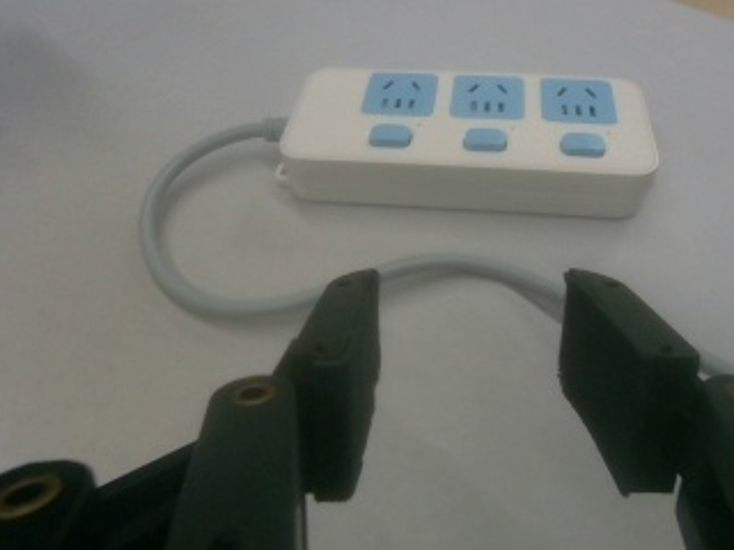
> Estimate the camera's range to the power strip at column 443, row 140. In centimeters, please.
22.1 centimeters
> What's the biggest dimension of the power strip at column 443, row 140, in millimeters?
164 millimeters
